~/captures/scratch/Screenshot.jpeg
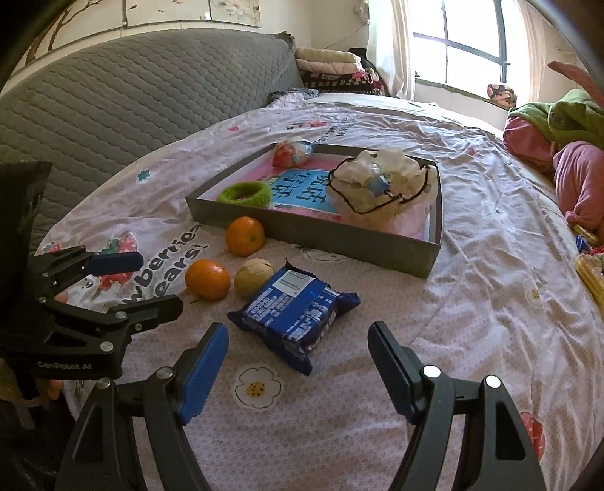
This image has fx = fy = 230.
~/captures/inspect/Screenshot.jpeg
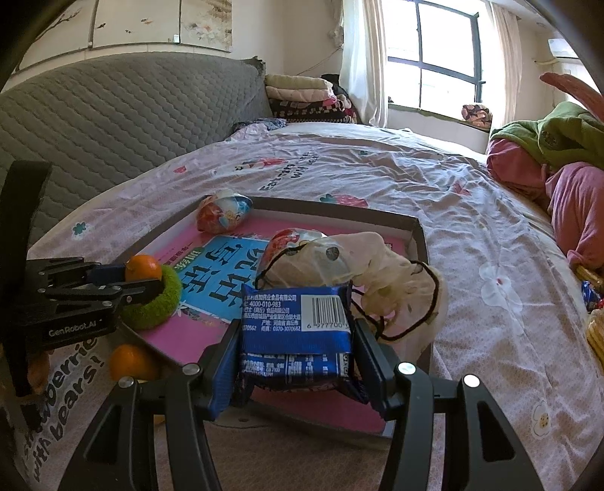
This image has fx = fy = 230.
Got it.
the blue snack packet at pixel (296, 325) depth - 4.1in
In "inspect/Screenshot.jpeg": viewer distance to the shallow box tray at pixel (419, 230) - 8.6in
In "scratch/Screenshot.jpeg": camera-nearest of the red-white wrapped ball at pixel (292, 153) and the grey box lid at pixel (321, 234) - the grey box lid
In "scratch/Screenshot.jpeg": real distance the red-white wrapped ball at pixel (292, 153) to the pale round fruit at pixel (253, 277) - 10.2in
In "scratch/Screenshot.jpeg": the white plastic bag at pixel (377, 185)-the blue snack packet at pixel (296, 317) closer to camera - the blue snack packet
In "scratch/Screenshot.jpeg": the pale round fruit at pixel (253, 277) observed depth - 6.6in
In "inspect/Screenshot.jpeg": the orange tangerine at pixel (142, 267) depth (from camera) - 6.5in
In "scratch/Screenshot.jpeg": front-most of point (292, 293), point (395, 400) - point (395, 400)
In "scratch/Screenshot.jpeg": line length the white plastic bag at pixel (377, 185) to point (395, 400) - 7.5in
